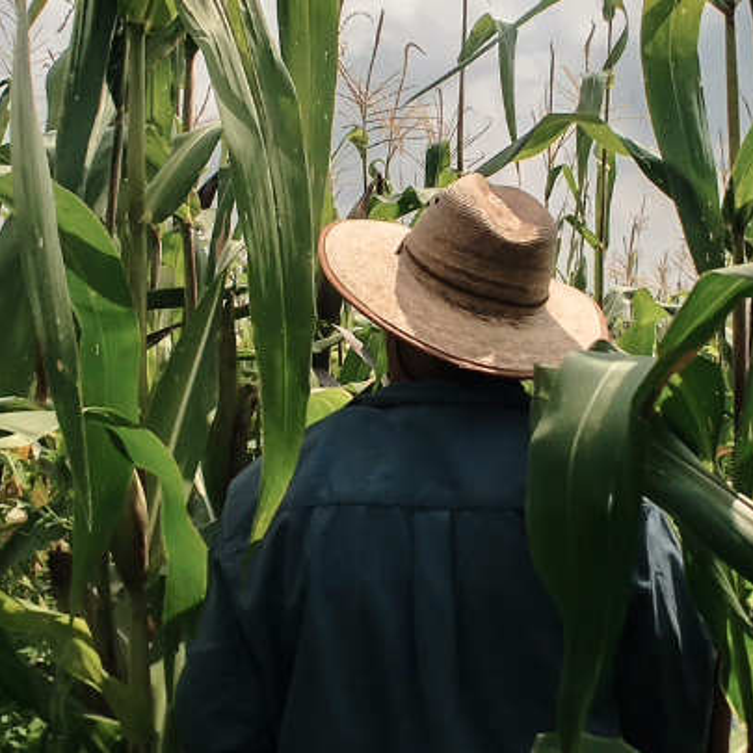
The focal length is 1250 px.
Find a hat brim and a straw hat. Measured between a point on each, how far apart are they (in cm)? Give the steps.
Hat brim: at (445, 320), depth: about 155.0 cm
Straw hat: at (467, 279), depth: about 156.3 cm
Gap across the image: about 5.8 cm
Depth gap = 156.3 - 155.0 = 1.3 cm
Total distance = sqrt(gap across the image^2 + depth gap^2) = sqrt(5.8^2 + 1.3^2) = 5.9 cm
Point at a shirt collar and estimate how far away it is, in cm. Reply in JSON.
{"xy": [450, 393], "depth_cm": 153.5}
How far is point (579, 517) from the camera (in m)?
0.877
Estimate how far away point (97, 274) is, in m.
1.199
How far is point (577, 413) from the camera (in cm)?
88.5
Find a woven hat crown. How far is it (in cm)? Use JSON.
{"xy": [484, 248], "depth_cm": 155.1}
